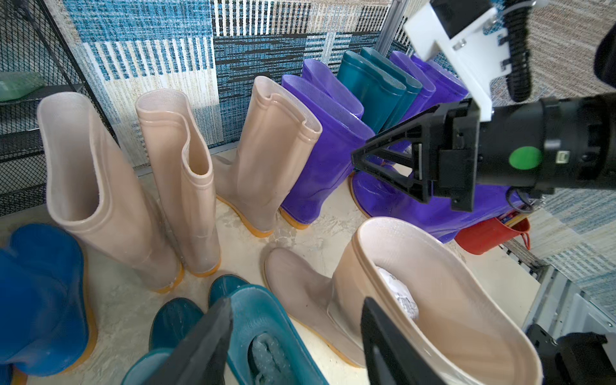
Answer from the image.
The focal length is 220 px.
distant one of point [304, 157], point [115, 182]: point [304, 157]
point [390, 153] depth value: 232 millimetres
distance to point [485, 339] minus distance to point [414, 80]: -261 millimetres
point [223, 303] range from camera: 88 millimetres
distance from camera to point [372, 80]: 450 millimetres
